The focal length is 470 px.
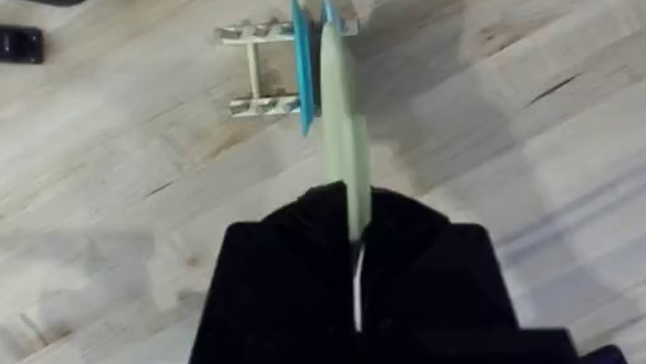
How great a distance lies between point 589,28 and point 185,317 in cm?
50.6

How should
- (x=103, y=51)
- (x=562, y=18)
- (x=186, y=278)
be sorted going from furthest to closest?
(x=186, y=278)
(x=103, y=51)
(x=562, y=18)

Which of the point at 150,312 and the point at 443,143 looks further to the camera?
the point at 150,312

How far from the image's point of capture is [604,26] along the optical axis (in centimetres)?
41.5

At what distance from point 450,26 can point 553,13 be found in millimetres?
96

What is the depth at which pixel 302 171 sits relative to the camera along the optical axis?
474 millimetres

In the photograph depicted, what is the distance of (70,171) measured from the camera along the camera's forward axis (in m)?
0.50

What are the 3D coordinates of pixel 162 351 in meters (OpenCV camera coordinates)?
(-0.178, 0.188, 0.537)

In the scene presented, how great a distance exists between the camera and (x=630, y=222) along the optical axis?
0.46 m

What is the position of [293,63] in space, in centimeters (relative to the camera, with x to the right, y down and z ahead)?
(-2.9, -11.5, 44.9)

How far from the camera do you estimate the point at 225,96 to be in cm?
46.3

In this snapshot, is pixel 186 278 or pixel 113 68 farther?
pixel 186 278

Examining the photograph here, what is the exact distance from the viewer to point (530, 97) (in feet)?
1.43

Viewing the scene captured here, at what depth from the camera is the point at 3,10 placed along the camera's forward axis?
0.46 metres

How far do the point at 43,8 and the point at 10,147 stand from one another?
5.73 inches

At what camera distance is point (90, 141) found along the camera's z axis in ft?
1.59

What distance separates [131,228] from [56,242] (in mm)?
85

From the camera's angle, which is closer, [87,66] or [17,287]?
[87,66]

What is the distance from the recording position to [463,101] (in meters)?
0.44

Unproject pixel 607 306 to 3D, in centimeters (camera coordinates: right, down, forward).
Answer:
(30.0, 13.1, 47.9)

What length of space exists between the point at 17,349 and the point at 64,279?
4.20 inches

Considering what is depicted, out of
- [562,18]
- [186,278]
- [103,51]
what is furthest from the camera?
[186,278]

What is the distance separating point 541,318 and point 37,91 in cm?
56.8
